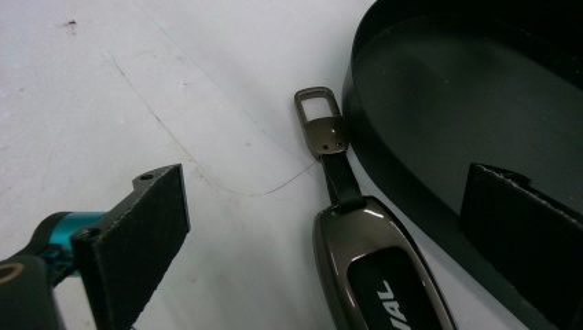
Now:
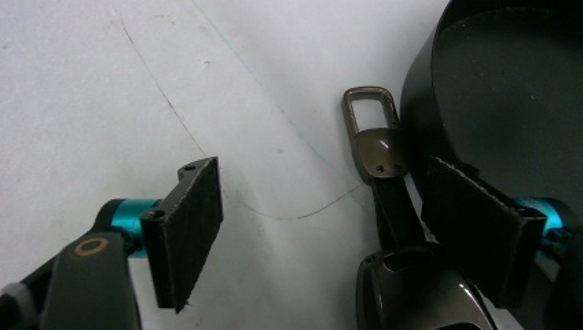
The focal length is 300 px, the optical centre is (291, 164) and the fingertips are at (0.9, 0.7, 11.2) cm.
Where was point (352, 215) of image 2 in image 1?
[309, 186]
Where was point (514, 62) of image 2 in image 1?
[430, 57]
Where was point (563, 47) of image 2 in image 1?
[467, 42]
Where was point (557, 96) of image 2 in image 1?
[465, 79]
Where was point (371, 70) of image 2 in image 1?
[318, 75]
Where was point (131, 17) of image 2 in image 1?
[121, 55]
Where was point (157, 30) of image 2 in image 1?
[142, 64]
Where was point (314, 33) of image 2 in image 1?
[269, 52]
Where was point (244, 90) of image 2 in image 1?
[216, 101]
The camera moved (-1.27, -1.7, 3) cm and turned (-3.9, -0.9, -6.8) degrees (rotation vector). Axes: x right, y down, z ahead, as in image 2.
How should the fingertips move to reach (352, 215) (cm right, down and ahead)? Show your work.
In image 1: (309, 186)
Lens distortion: small
Corrected for the turn = (309, 186) rotated by (3.9, 0.9, 6.8) degrees = (312, 168)
Disparity in y = 168 − 215 = -47 px
Pixels from centre = 168 − 164 = 4 px
Depth = (focal length × move down − pixels from centre × move ahead) / disparity = (300 × (-1.7) − 4 × 3) / (-47) = (-510 − 12) / (-47) = -522 / (-47) = 11.1 cm
Right of the camera = (x − centre x) × depth / focal length = (352 − 291) × 11.1 / 300 = 2.3 cm
Down from the camera = (y − centre y) × depth / focal length = (215 − 164) × 11.1 / 300 = 1.9 cm
Offset = (right, down, depth) − fingertips = (2.3, 1.9, 11.1) − (0.9, 0.7, 11.2) = (1.4, 1.2, -0.1) cm
Between the fingers? maybe
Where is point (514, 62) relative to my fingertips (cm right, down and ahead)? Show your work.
In image 1: (430, 57)
Lens distortion: small
Corrected for the turn = (430, 57) rotated by (3.9, 0.9, 6.8) degrees = (453, 51)
Disparity in x = 453 − 514 = -61 px
Pixels from centre = 453 − 291 = 162 px
Depth = (focal length × move right − pixels from centre × move ahead) / disparity = (300 × (-1.27) − 162 × 3) / (-61) = (-381 − 486) / (-61) = -867 / (-61) = 14.2 cm
Right of the camera ≈ 10.7 cm
Down from the camera ≈ -4.9 cm
Offset = (right, down, depth) − fingertips = (10.7, -4.9, 14.2) − (0.9, 0.7, 11.2) = (9.8, -5.6, 3.0) cm
Between the fingers? no
